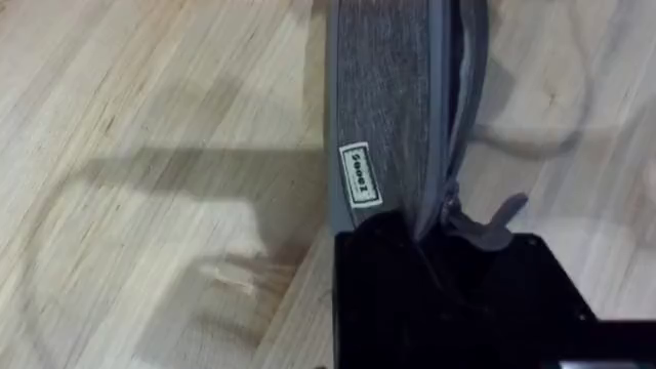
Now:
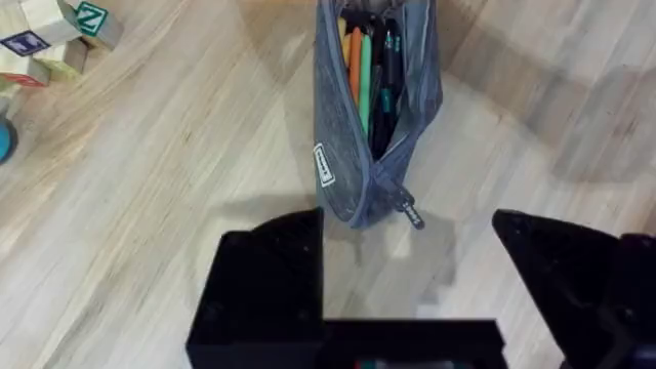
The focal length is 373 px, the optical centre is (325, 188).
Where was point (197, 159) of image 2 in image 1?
[127, 163]
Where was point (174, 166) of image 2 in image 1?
[87, 176]
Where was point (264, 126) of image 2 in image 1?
[237, 109]
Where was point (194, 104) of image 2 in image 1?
[115, 69]
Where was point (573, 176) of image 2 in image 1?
[629, 174]
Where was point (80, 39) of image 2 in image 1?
out of view
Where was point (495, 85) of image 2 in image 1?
[545, 55]
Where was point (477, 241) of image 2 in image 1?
hidden
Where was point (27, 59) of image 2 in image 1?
out of view
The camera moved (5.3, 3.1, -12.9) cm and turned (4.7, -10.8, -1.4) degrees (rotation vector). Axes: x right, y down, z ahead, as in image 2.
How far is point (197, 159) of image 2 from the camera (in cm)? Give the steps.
Same point in image 1: (127, 163)
Lens distortion: small
Without the rotation = (127, 163) rotated by (-4.7, 10.8, 1.4) degrees = (210, 191)
Parallax in y = 191 − 159 = 32 px
Pixels from centre = 191 − 188 = 3 px
Depth = (focal length × move down − pixels from centre × move ahead) / parallax = (373 × 3.1 − 3 × (-12.9)) / 32 = (1156.3 − (-38.7)) / 32 = 1195 / 32 = 37.3 cm
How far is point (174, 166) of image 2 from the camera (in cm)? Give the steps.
Same point in image 1: (87, 176)
Lens distortion: small
Without the rotation = (87, 176) rotated by (-4.7, 10.8, 1.4) degrees = (176, 202)
Parallax in y = 202 − 166 = 36 px
Pixels from centre = 202 − 188 = 14 px
Depth = (focal length × move down − pixels from centre × move ahead) / parallax = (373 × 3.1 − 14 × (-12.9)) / 36 = (1156.3 − (-180.6)) / 36 = 1336.9 / 36 = 37.1 cm
